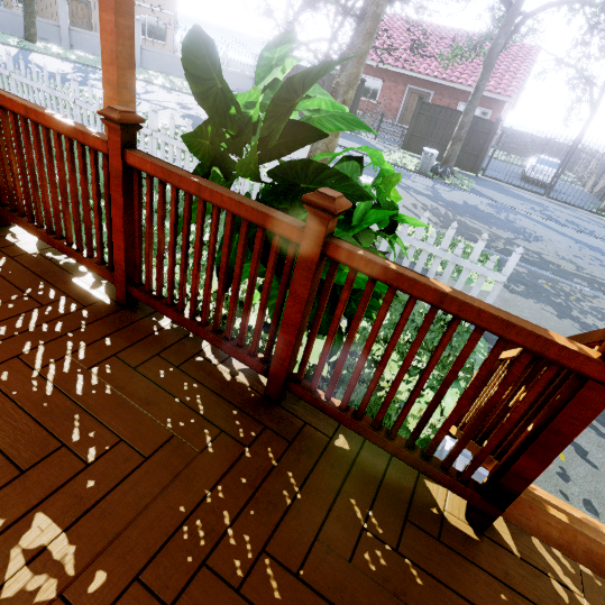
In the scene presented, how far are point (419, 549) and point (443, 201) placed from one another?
11.6 meters

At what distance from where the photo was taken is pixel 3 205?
250 centimetres

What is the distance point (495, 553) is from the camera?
1470 millimetres

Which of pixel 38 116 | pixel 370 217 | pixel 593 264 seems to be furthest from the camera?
pixel 593 264

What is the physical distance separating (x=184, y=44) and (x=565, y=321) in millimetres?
6381

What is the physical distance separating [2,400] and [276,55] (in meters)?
2.62

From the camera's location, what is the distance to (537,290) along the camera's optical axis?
21.6 feet

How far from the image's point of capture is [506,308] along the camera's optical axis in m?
5.53

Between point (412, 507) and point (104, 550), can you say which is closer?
point (104, 550)

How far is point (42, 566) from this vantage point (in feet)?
3.78

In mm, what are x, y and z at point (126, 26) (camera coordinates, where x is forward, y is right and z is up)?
(2562, -1255, 1980)

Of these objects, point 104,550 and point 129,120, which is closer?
point 104,550

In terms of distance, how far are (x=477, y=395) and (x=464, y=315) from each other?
1.65 m

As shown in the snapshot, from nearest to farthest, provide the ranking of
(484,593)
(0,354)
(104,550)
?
(104,550) < (484,593) < (0,354)

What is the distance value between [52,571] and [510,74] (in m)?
26.9

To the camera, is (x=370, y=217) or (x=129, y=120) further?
(x=370, y=217)

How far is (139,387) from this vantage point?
176cm

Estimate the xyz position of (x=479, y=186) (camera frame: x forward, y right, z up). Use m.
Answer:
(15.13, 7.70, 5.03)

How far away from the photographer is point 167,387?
5.89ft

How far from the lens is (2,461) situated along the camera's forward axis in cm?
137

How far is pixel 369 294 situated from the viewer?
4.51ft

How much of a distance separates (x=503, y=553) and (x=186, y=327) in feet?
5.85

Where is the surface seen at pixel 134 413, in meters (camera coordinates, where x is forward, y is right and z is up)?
(1.64, -0.74, -0.49)
